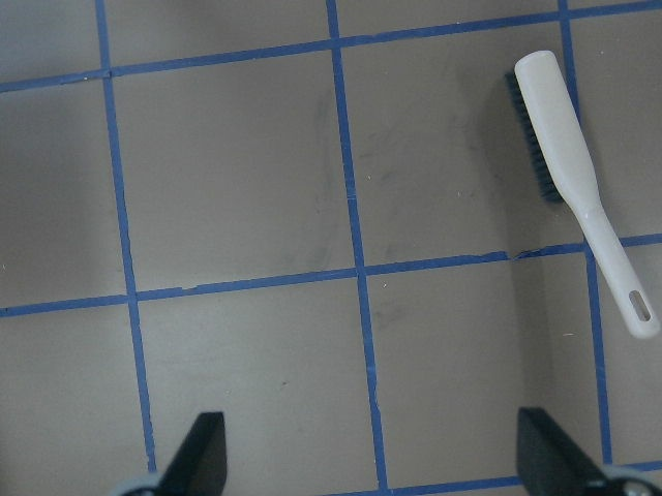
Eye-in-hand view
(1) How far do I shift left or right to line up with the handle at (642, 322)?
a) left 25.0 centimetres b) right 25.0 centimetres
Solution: b)
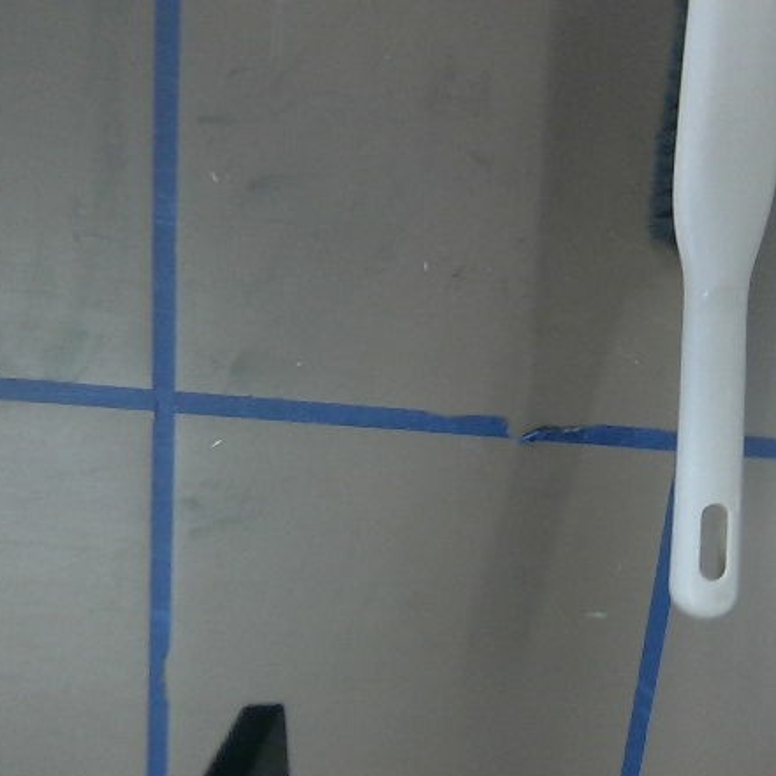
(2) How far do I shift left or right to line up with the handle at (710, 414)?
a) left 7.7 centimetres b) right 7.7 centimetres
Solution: b)
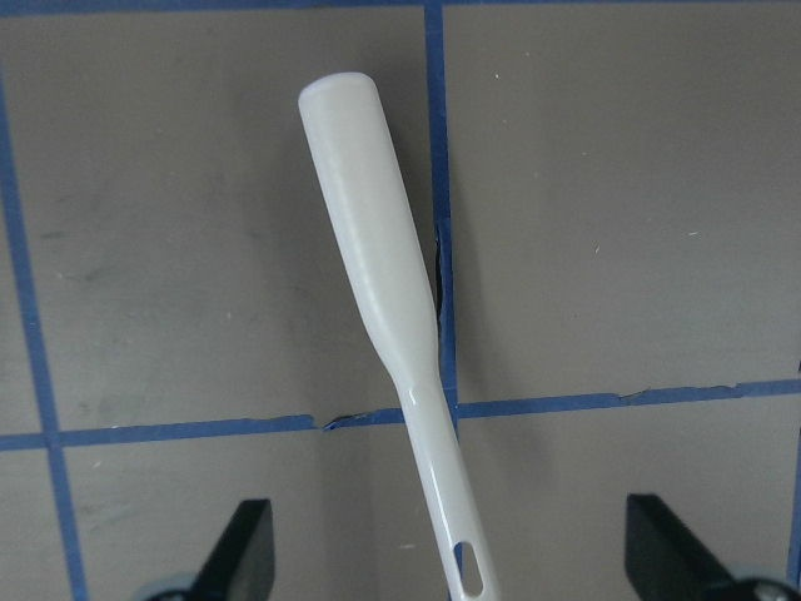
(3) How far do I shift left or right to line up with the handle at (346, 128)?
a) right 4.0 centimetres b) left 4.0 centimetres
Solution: b)
